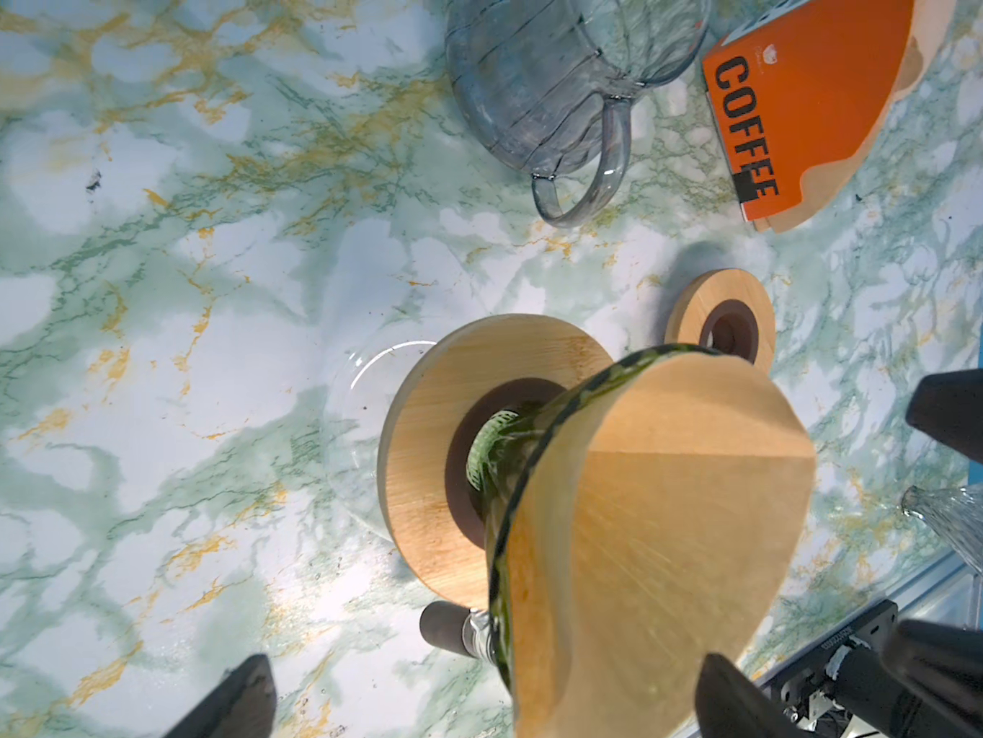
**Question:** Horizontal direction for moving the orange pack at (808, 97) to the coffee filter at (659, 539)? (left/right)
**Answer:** left

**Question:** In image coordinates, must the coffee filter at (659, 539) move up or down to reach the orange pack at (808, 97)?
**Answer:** up

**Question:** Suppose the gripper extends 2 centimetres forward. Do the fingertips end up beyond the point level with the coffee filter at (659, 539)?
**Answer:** Nope.

